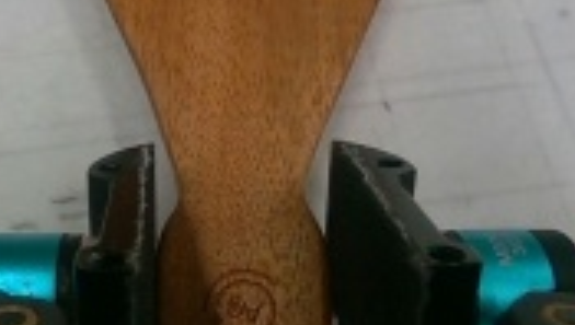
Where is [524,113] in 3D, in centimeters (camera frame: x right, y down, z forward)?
(4.0, -0.8, 13.2)

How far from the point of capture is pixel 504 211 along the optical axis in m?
0.123

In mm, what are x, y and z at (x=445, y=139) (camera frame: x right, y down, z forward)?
(26, -4, 128)

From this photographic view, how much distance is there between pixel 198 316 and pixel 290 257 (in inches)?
0.56

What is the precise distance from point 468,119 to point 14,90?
0.264 ft

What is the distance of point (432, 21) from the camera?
13.9 centimetres

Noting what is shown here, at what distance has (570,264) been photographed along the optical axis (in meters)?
0.076

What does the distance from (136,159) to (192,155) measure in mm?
11

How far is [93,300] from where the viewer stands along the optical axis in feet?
0.223

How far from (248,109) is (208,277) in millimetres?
26

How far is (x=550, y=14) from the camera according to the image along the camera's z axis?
142mm

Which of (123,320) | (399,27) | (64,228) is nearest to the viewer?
(123,320)

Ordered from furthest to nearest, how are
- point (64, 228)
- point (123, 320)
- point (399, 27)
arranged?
point (399, 27), point (64, 228), point (123, 320)

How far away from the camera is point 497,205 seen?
12.4 cm

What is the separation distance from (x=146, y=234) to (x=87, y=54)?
0.063 m

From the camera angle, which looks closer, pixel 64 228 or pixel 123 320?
pixel 123 320

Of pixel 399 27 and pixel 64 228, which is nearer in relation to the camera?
pixel 64 228

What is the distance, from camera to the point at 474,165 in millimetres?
127

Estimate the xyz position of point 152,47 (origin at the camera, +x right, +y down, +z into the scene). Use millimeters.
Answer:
(-21, -18, 108)

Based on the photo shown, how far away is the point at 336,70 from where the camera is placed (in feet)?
0.355

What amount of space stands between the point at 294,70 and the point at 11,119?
5.2cm

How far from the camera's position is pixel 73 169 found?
118mm
